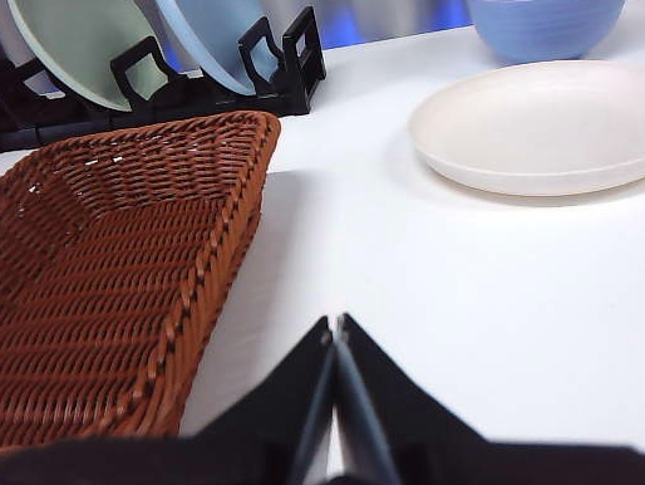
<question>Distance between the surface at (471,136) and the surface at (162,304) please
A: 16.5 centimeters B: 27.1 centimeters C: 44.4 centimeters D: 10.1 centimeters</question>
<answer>B: 27.1 centimeters</answer>
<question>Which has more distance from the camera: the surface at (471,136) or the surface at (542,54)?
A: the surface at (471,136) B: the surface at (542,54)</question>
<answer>B: the surface at (542,54)</answer>
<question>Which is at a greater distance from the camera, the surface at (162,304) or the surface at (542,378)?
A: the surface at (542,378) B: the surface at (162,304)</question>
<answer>B: the surface at (162,304)</answer>
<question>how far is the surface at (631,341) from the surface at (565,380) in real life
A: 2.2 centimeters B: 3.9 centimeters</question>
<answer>B: 3.9 centimeters</answer>
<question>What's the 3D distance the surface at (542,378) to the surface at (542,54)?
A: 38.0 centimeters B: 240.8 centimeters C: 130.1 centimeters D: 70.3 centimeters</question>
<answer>A: 38.0 centimeters</answer>
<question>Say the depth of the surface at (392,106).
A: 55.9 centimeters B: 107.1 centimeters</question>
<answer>A: 55.9 centimeters</answer>
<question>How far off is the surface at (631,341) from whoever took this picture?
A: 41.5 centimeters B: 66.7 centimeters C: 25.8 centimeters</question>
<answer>C: 25.8 centimeters</answer>
